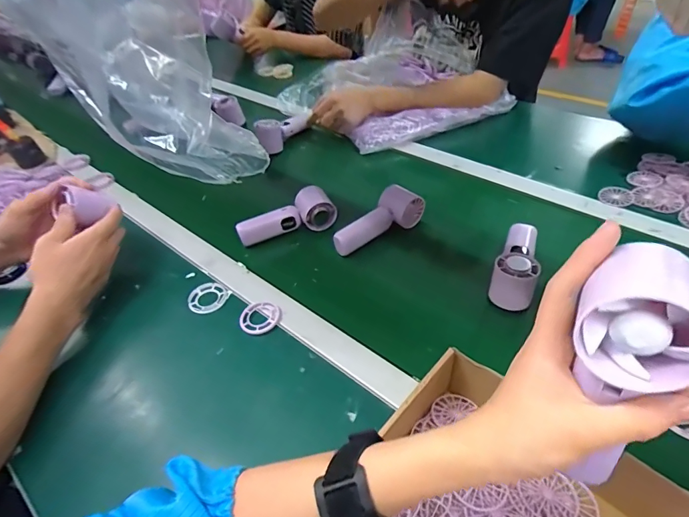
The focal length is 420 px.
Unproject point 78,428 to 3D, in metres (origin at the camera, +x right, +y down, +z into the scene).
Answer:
(-0.292, 0.188, 0.468)

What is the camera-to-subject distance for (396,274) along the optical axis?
728 millimetres

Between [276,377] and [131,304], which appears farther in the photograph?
[131,304]

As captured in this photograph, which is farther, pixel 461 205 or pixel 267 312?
pixel 461 205

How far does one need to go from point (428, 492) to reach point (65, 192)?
564 millimetres

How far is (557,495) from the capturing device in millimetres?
352

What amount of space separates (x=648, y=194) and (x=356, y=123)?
0.561 m

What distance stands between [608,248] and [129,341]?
0.554m

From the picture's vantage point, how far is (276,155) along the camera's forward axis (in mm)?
918

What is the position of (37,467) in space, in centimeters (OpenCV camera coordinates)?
(-31.6, 21.6, 43.8)

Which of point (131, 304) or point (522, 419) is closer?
point (522, 419)

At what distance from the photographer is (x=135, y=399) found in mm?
480

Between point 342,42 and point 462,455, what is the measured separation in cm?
132.5

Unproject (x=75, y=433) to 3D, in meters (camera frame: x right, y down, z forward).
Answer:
(-0.293, 0.192, 0.463)

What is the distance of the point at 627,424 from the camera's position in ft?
0.666

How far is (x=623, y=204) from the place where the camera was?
0.647 metres

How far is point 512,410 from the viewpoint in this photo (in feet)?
0.742

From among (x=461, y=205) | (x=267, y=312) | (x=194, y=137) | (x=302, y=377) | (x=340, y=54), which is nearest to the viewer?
(x=194, y=137)

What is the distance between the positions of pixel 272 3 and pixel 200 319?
1.329 meters

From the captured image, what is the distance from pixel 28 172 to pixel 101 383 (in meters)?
0.513

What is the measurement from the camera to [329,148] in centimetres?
94.4

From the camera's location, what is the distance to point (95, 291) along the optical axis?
1.873 ft

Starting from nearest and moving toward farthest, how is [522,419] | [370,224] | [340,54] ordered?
[522,419], [370,224], [340,54]
